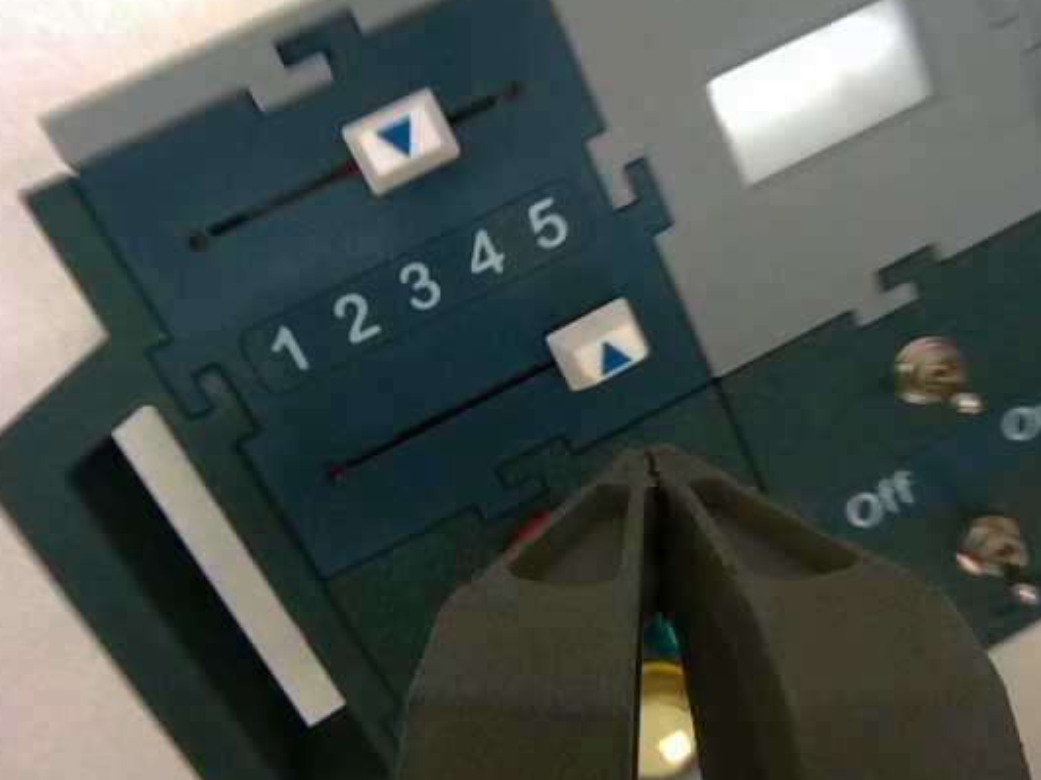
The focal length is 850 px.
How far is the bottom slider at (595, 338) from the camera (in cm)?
18.5
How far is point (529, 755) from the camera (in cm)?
6.9
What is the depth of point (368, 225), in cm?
17.4
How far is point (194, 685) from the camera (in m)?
0.19
